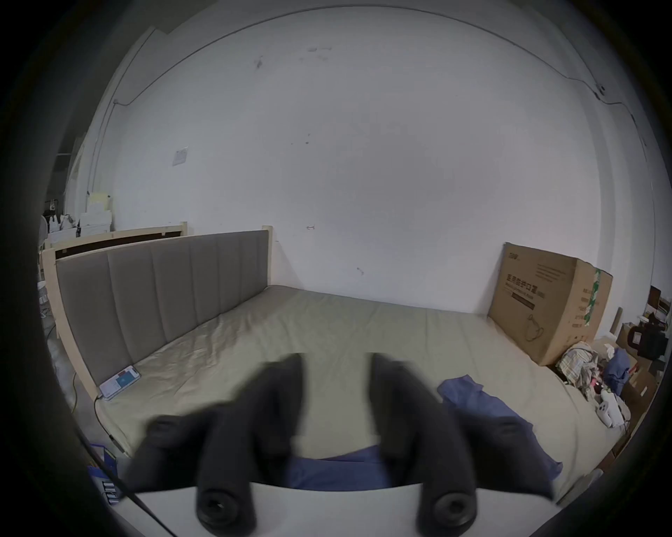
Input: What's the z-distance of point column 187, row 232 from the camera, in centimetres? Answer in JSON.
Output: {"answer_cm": 101.4}
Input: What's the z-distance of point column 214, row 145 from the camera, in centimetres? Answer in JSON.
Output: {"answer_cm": 90.5}
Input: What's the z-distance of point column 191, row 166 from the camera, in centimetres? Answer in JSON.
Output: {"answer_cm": 91.7}
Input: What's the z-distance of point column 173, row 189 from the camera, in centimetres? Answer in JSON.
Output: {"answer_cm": 93.1}
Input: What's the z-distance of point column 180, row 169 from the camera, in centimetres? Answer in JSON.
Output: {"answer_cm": 90.7}
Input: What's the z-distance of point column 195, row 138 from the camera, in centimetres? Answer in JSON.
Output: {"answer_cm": 87.2}
